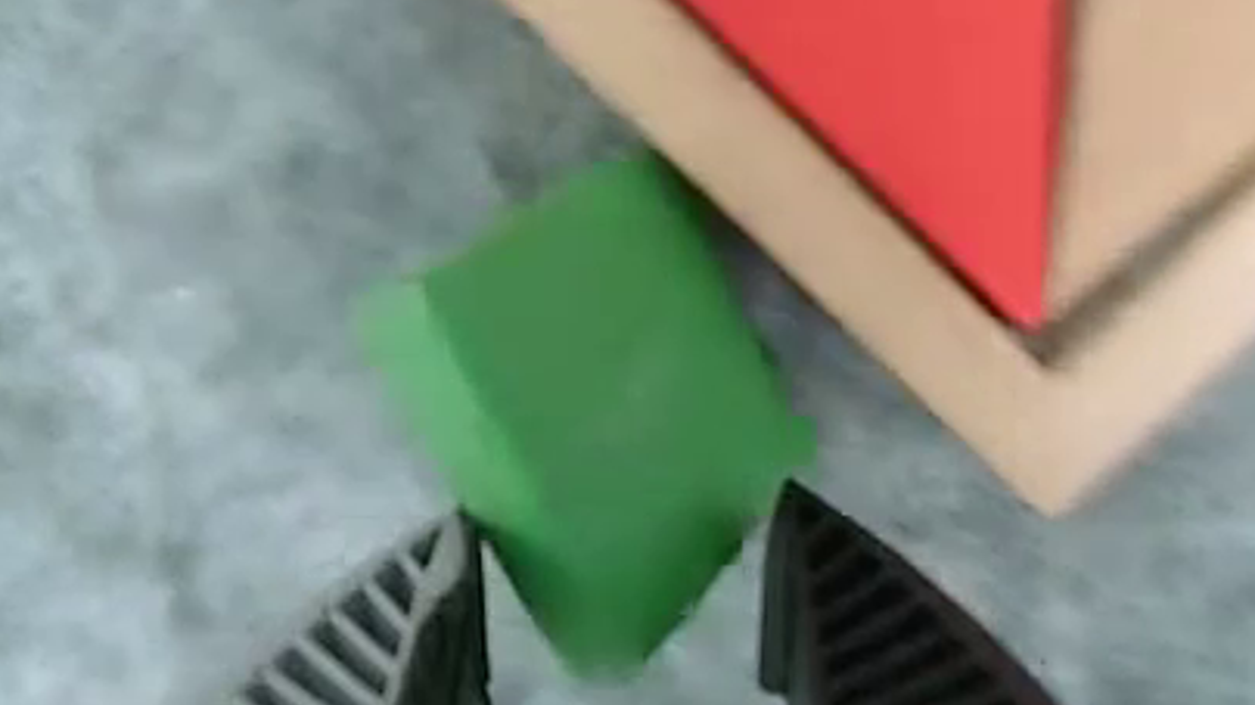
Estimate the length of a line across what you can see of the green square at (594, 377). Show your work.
Real size ≈ 3.6 cm
Opposite edges: (499, 219), (716, 577)
Size in pixels = √((716 − 499)² + (577 − 219)²) = 419 px
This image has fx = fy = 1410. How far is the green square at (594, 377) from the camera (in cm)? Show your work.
Depth = focal length × real size ÷ size in pixels = 1410 × 3.6 ÷ 419 = 12.1 cm
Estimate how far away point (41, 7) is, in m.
0.124
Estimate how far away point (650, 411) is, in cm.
11.6
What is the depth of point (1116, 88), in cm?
11.4
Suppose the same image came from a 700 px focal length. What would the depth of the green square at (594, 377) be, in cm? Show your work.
Depth = focal length × real size ÷ size in pixels = 700 × 3.6 ÷ 419 = 6.0 cm
